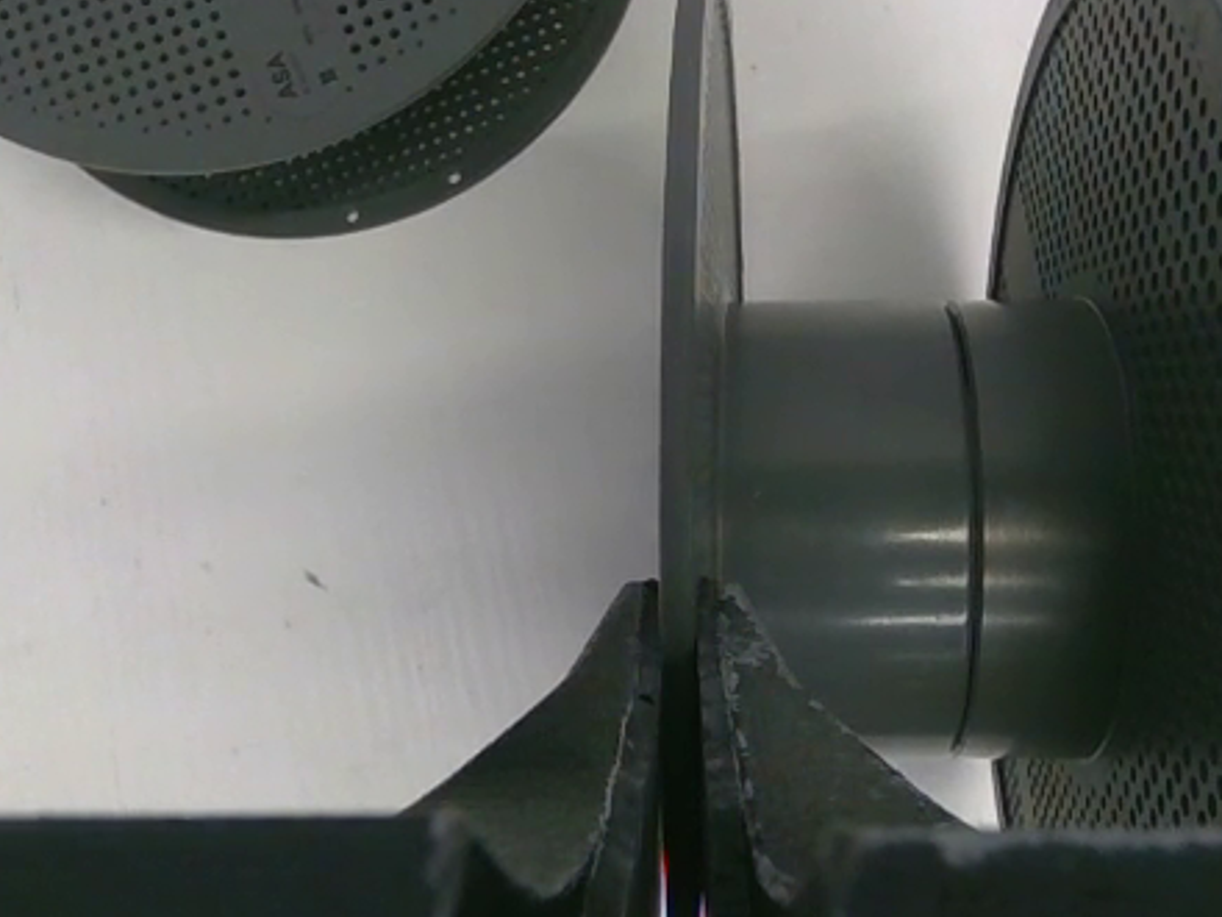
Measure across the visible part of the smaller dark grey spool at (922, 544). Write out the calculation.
True size ≈ 6.9 cm
Opposite edges: (922, 304), (922, 746)
Size in pixels = 746 - 304 = 442 px
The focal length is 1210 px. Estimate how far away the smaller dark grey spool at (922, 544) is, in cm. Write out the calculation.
Distance = focal length * true size / size in pixels = 1210 * 6.9 / 442 = 18.9 cm
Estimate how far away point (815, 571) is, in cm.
17.5
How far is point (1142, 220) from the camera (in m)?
0.170
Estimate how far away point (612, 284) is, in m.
0.324
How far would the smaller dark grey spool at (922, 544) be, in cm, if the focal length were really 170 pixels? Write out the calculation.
Distance = focal length * true size / size in pixels = 170 * 6.9 / 442 = 2.7 cm
